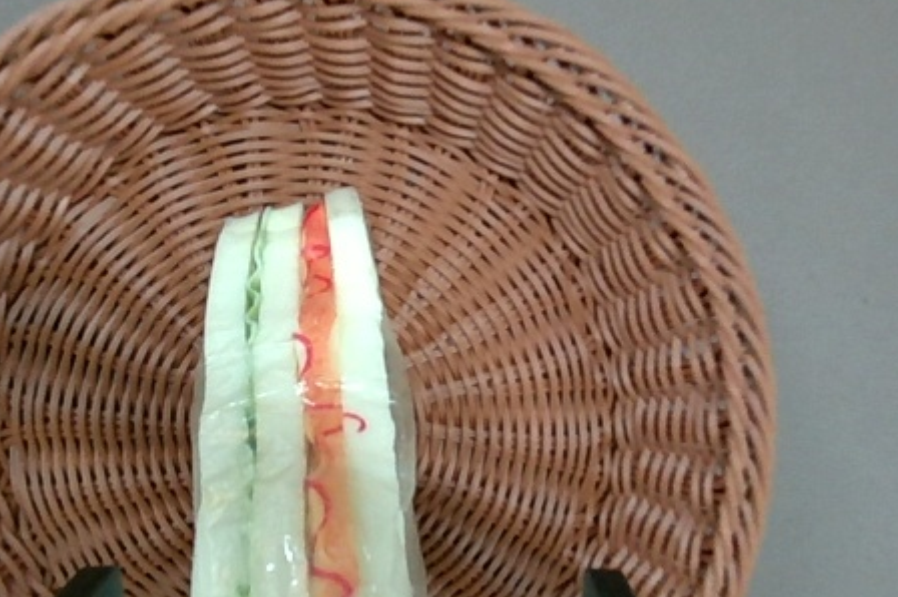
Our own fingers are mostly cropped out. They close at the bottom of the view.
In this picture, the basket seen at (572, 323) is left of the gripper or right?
Hmm, right.
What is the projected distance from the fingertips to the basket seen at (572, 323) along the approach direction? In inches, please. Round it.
It's 5 inches.
